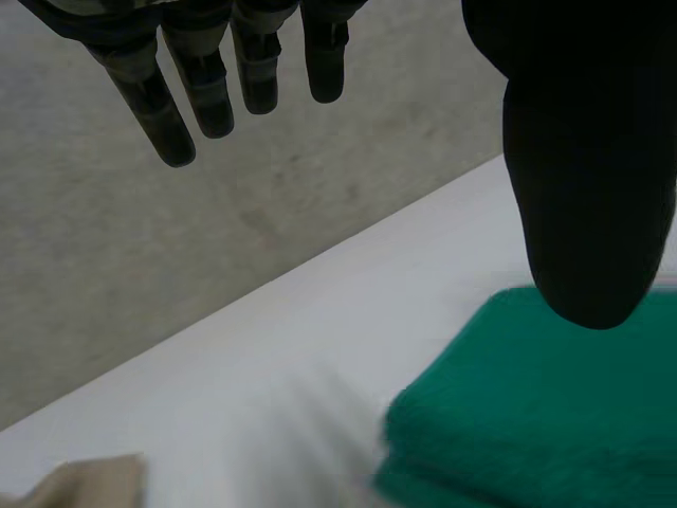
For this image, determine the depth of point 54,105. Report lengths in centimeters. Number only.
55.0

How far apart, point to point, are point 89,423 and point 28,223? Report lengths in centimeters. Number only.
28.4

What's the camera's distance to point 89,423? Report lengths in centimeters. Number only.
46.7

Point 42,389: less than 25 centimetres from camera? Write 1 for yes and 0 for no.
0

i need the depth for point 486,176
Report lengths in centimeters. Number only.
76.2

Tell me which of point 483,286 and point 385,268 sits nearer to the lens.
point 483,286

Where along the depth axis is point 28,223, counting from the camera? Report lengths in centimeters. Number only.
55.3

